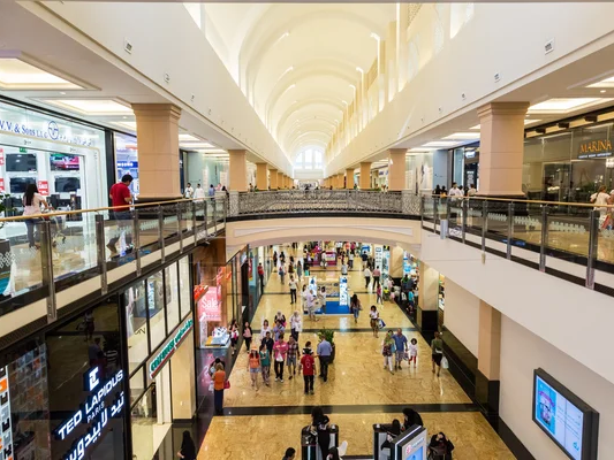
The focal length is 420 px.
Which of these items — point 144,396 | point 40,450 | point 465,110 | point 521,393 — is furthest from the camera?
point 465,110

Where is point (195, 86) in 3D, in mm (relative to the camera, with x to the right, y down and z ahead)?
(-2952, -3795, 11188)

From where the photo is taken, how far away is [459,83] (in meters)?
11.4

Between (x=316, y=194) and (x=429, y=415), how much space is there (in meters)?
9.04

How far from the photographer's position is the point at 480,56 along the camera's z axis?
9934 mm

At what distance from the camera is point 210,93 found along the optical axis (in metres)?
12.9

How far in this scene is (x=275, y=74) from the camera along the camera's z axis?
94.8ft

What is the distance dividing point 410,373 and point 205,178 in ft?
58.3

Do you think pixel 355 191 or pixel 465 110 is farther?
pixel 355 191

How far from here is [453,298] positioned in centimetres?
1422

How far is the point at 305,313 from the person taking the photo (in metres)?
19.5

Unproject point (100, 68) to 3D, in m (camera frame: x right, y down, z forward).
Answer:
(-3.18, -2.50, 6.56)

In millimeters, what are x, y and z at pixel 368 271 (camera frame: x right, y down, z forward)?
(3556, 2443, 24393)

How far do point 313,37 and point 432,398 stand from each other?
22.4 meters

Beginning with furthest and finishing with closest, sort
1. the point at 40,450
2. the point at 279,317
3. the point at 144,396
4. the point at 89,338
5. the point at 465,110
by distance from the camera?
the point at 279,317 > the point at 465,110 > the point at 144,396 > the point at 89,338 > the point at 40,450

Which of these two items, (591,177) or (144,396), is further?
(591,177)

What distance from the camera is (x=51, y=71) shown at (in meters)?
6.53

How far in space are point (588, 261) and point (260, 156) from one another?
23.4m

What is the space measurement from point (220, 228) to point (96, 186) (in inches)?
161

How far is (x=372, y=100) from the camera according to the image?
2738cm

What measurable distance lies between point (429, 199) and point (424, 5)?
8.02m

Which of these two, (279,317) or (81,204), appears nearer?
(81,204)

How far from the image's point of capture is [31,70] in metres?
7.29
